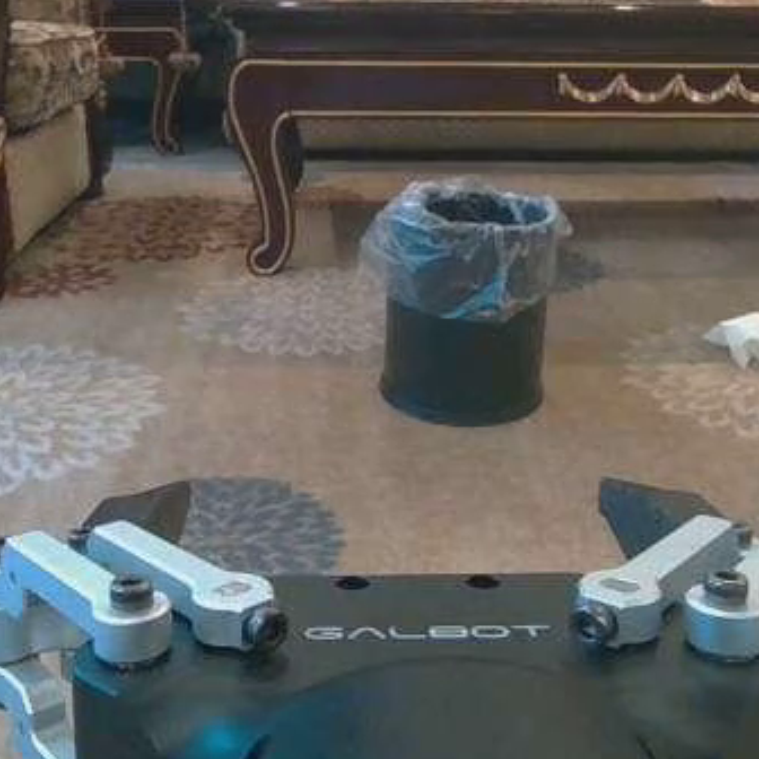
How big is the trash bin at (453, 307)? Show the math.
Physical span: about 34.7 cm
Edge pixels: (434, 421), (476, 181)
Span in the image = sqrt((476 - 434)^2 + (421 - 181)^2) = 244 px
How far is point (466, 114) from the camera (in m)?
1.669
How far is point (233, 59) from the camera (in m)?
1.620
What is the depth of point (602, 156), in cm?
290.5
